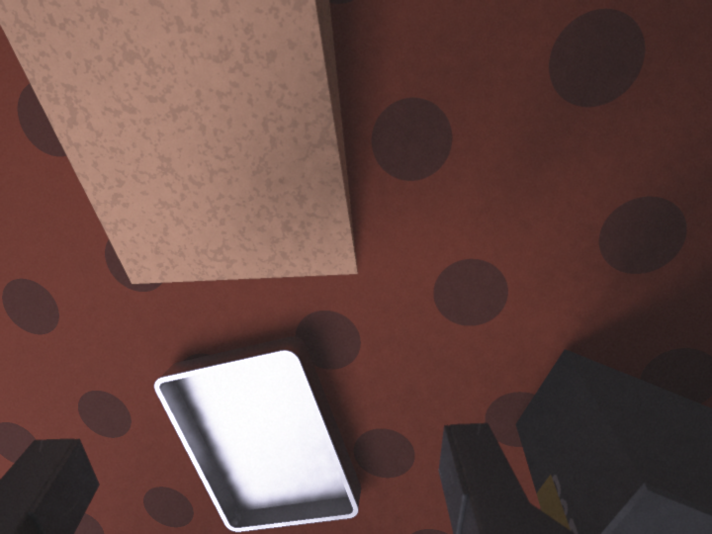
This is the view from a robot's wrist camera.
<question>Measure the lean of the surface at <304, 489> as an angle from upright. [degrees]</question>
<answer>roughly 90°</answer>
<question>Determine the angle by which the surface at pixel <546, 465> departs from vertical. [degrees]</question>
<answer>roughly 0°</answer>
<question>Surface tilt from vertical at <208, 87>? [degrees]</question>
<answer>roughly 75°</answer>
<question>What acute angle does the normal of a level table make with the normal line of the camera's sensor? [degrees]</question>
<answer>roughly 21°</answer>
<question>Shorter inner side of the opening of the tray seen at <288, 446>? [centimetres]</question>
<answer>roughly 5 centimetres</answer>
